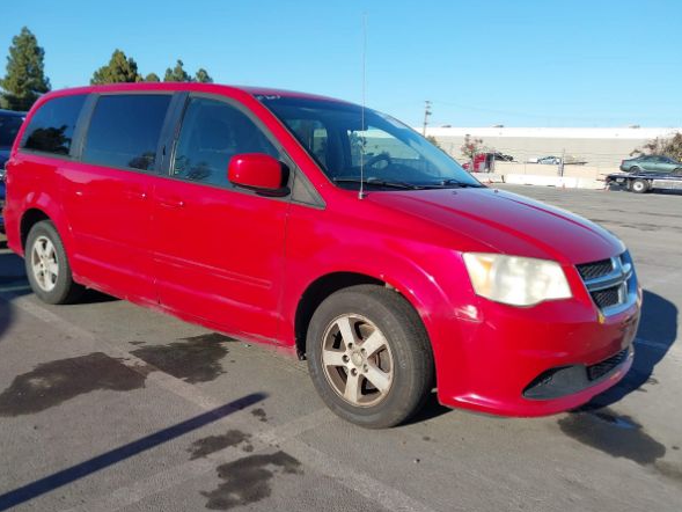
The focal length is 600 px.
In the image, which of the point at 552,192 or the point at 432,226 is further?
the point at 552,192

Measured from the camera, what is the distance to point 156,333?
15.5ft

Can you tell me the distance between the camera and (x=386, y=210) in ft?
10.4

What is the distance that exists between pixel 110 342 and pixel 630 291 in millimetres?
3545

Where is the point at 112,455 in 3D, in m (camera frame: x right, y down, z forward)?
(-1.10, 0.97, 2.91)

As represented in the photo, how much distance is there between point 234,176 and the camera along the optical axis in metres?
3.41

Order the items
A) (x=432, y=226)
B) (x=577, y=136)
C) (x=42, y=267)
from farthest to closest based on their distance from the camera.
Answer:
(x=577, y=136)
(x=42, y=267)
(x=432, y=226)

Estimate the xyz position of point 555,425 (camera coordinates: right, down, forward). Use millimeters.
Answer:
(1216, 964, 3452)

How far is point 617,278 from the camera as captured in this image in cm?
329

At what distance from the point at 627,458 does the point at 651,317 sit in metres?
2.91

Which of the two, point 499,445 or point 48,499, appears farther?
point 499,445

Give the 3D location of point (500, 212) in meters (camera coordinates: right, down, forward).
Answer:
(0.90, -0.25, 3.44)

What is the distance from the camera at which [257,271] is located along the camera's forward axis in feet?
11.8

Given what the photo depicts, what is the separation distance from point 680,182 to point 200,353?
28.6 meters

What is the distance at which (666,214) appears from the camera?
623 inches

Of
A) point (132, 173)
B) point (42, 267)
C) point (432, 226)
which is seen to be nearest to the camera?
point (432, 226)

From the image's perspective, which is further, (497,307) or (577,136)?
(577,136)

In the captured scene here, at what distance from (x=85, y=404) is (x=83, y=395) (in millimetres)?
136

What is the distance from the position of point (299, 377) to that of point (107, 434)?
1.27 meters

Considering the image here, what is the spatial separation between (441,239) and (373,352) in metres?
0.71

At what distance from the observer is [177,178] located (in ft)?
13.3

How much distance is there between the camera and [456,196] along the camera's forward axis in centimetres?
366

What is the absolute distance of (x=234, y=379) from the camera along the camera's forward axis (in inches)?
153
